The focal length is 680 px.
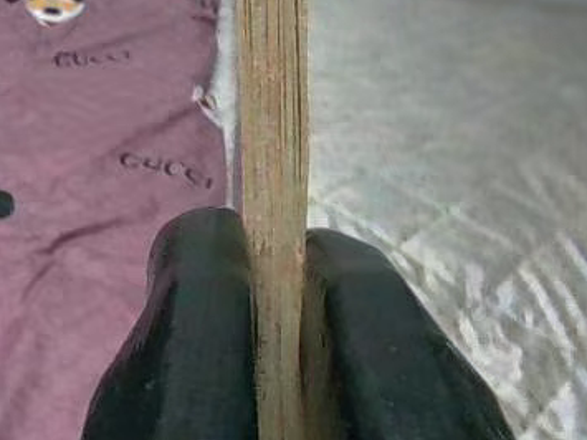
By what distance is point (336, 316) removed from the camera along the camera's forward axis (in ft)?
0.24

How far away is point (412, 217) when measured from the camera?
0.73m

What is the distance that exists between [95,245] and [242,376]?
533 millimetres

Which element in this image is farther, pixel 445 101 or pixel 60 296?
pixel 445 101

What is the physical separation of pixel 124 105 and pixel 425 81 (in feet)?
1.52

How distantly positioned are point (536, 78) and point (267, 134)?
1.08 metres

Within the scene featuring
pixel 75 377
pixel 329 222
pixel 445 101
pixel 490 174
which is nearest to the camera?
pixel 75 377

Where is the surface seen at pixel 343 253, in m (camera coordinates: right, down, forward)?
(0.006, 0.004, 0.086)

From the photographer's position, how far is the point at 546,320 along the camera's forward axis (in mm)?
637

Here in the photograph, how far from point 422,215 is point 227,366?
26.92 inches

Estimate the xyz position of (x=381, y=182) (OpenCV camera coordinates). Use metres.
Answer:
(0.097, -0.042, 0.770)

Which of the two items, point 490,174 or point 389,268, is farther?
point 490,174

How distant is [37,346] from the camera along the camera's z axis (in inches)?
18.79

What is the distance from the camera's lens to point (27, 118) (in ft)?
2.33

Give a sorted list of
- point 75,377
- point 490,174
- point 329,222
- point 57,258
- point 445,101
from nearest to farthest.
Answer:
point 75,377 → point 57,258 → point 329,222 → point 490,174 → point 445,101

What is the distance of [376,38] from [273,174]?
1.07 metres

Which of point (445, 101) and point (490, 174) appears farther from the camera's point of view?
point (445, 101)

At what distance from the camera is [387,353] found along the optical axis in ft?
0.23

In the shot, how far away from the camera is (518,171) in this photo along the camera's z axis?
844mm

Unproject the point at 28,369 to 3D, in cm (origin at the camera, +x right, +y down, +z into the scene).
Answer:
(-18.6, 10.5, 46.1)

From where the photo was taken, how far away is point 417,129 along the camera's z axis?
88.1 cm

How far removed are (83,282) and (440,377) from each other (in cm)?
50.4

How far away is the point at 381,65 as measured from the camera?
3.368 ft
